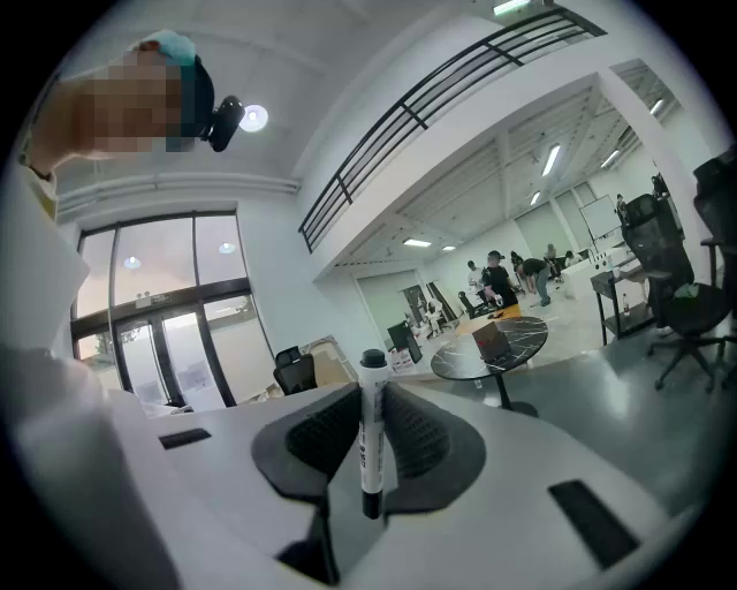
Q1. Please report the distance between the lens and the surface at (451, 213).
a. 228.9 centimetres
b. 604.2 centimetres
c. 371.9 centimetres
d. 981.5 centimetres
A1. c.

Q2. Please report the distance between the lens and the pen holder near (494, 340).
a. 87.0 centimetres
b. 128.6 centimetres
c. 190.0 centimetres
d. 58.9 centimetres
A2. a.

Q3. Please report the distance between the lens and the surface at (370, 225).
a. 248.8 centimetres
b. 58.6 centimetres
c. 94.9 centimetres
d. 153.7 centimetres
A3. a.

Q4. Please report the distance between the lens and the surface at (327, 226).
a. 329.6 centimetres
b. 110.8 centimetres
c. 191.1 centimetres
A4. a.

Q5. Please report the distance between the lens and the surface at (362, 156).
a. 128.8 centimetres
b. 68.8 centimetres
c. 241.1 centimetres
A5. c.

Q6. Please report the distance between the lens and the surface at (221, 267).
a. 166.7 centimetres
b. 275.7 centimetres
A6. b.

